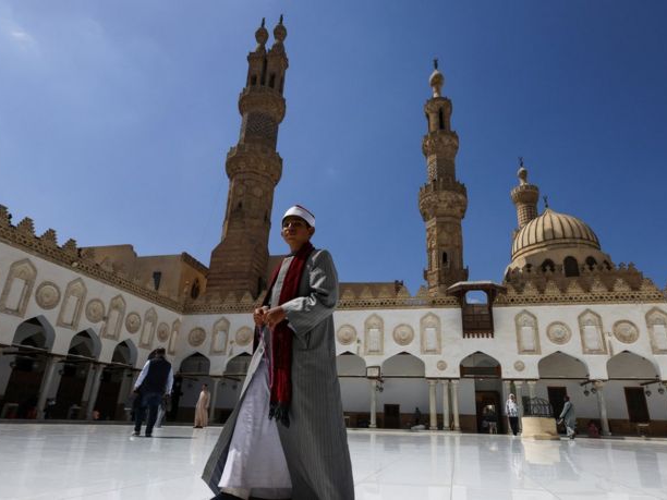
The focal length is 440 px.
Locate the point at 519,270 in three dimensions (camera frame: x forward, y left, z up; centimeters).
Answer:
(2575, -1078, -120)

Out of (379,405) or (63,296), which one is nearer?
(63,296)

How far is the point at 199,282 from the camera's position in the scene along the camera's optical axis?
25.2 m

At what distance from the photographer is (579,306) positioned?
55.1ft

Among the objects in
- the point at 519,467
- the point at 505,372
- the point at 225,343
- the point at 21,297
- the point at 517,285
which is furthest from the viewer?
the point at 517,285

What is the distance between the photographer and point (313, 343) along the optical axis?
2.13 m

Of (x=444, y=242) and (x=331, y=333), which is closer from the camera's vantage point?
(x=331, y=333)

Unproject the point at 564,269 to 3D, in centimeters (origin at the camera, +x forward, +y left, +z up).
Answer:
(2461, -1278, -109)

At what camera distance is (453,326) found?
57.9 feet

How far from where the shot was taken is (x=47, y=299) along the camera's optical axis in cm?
1369

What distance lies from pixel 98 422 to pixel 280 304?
1475 centimetres

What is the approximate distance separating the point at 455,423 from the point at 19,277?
15.4 m

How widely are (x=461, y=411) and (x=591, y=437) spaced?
477 cm

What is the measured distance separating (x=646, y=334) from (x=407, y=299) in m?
8.58

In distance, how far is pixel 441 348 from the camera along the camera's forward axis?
17.5 metres

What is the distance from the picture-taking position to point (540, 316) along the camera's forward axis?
1704 centimetres

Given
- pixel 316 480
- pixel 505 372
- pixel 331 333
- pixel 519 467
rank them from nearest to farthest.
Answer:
1. pixel 316 480
2. pixel 331 333
3. pixel 519 467
4. pixel 505 372

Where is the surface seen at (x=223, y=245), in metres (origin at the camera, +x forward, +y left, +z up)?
(22.81, 5.64, 0.22)

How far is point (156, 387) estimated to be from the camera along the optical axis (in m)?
7.46

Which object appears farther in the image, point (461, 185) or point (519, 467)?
point (461, 185)

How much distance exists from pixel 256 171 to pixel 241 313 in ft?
26.9

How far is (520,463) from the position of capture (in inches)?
206

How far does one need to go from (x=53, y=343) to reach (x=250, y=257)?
984cm
